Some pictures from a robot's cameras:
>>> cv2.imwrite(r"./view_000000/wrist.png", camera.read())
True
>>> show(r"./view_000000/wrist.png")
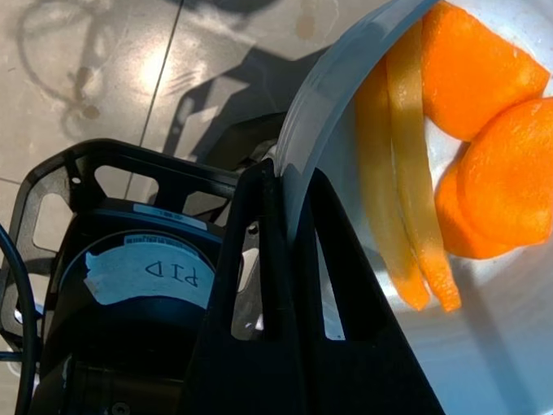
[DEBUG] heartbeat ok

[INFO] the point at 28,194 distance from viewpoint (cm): 27.6
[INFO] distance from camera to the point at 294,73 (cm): 76.7
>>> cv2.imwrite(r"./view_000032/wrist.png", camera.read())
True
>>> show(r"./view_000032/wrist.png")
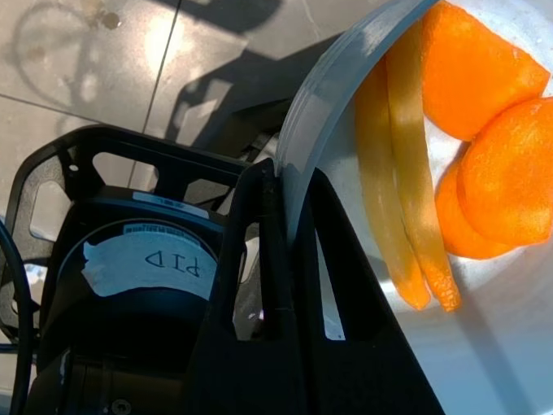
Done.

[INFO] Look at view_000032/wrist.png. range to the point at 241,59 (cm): 74.1
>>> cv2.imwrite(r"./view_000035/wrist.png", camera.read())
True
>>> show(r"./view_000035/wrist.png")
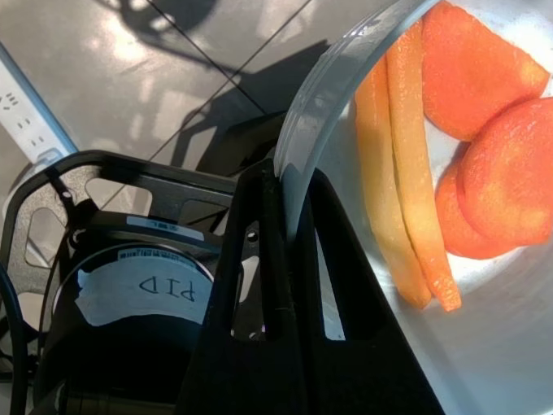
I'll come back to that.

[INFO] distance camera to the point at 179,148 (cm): 79.2
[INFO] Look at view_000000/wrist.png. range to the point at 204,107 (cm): 76.9
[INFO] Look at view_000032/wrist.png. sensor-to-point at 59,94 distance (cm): 72.8
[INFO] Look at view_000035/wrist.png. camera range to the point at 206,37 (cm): 71.5
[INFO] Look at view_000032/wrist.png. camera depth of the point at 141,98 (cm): 75.0
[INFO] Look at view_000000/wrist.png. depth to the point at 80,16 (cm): 68.0
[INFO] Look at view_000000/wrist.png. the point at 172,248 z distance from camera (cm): 26.4
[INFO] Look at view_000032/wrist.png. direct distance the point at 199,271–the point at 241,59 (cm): 53.9
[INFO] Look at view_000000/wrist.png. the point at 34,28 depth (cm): 67.7
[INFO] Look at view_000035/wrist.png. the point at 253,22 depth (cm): 71.6
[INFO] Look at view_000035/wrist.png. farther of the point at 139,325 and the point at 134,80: point at 134,80
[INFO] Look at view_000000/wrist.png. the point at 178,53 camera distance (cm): 72.5
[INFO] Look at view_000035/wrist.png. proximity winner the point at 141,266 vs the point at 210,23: point at 141,266
